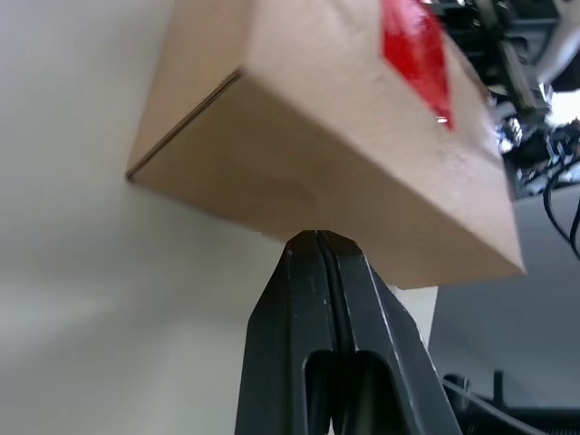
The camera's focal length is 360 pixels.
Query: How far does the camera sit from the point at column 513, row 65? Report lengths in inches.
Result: 7 inches.
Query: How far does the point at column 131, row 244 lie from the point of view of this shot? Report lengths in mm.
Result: 92 millimetres.
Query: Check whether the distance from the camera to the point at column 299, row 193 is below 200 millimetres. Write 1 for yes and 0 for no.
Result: 1
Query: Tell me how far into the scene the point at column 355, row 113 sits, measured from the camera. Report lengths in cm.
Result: 8 centimetres.
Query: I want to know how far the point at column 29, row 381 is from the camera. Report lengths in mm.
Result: 74 millimetres.
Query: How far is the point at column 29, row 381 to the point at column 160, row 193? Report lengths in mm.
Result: 53 millimetres.
